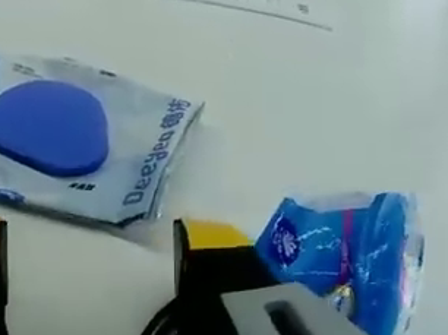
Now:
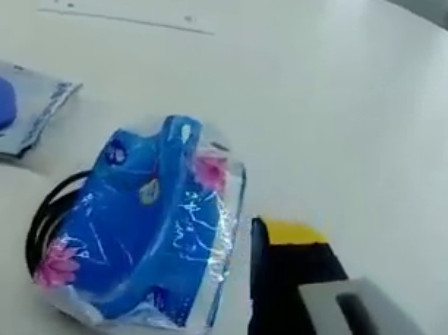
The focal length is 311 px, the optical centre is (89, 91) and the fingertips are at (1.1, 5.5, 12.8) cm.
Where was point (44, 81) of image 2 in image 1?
[146, 95]
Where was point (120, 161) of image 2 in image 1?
[291, 255]
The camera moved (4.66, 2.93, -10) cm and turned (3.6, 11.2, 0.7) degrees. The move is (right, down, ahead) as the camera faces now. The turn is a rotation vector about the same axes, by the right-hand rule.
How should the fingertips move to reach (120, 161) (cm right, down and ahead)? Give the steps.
Same point in image 1: (291, 255)
Lens distortion: too large to triangulate
Estimated depth ≈ 20.9 cm
Right of the camera ≈ 2.2 cm
Down from the camera ≈ 4.9 cm
Offset = (right, down, depth) − fingertips = (2.2, 4.9, 20.9) − (1.1, 5.5, 12.8) = (1.1, -0.6, 8.1) cm
Between the fingers? no
